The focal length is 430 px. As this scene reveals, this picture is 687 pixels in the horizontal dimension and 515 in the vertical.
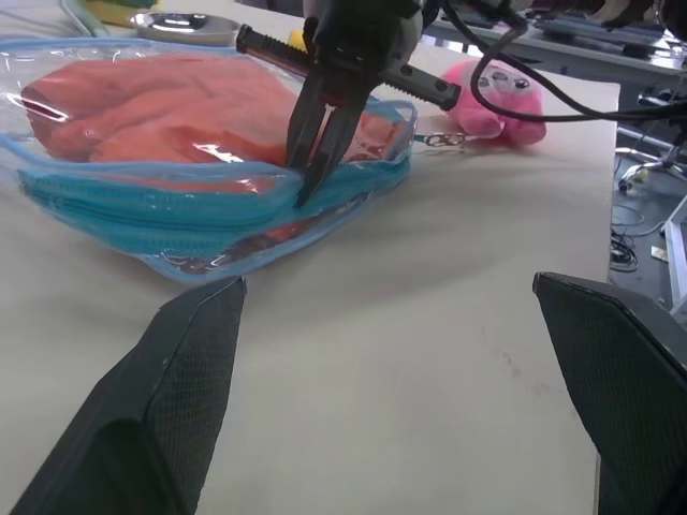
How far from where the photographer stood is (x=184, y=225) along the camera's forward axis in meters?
0.17

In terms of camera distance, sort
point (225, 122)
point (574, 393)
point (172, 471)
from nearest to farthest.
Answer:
point (172, 471), point (574, 393), point (225, 122)

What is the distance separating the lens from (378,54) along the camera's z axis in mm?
200

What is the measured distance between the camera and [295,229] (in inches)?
8.48

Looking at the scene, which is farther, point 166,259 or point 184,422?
point 166,259

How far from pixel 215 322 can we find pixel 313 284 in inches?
5.17

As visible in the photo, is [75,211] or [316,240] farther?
[316,240]

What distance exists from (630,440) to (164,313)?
82 mm

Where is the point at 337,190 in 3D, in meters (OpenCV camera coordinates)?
(-0.003, -0.038, 0.233)

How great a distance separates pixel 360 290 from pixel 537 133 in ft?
0.89

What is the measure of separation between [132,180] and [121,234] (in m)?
0.02

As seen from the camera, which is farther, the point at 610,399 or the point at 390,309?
the point at 390,309

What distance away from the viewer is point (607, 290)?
8.0 centimetres

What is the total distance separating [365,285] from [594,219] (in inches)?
8.28

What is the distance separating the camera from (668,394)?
62mm

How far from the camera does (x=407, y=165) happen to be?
28.9 centimetres

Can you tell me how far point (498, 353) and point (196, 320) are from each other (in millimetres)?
157

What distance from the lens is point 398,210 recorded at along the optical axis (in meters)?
0.28

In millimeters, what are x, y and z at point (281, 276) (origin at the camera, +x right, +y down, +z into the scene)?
(-31, 8, 212)

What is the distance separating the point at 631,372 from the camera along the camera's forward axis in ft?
0.23

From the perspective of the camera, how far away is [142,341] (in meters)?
0.07

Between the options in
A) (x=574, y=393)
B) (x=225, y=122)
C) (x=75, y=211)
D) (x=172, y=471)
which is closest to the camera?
(x=172, y=471)

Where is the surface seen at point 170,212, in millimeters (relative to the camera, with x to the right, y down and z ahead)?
(-69, -19, 169)
